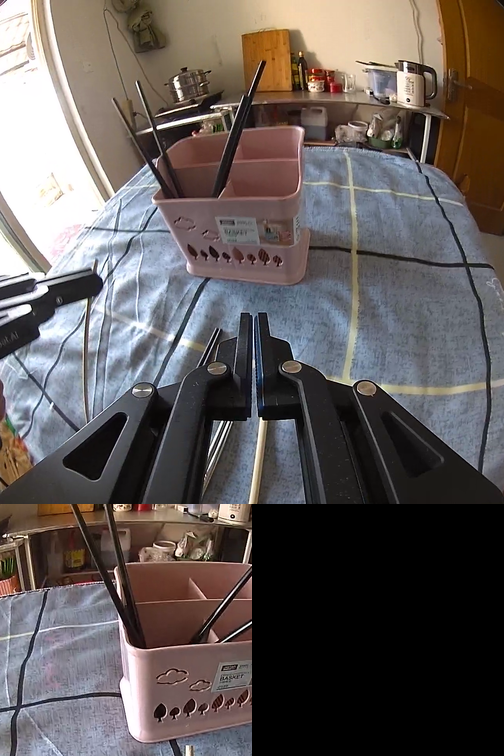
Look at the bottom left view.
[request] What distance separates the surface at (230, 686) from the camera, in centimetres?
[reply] 23 centimetres
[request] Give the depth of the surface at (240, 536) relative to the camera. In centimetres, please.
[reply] 133 centimetres
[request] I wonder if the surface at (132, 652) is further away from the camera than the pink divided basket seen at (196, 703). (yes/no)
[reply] no
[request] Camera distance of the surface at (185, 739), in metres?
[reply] 0.25 metres
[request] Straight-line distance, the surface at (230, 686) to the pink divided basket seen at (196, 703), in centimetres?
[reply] 3 centimetres
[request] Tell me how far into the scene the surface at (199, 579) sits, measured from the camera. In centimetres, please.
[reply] 27 centimetres
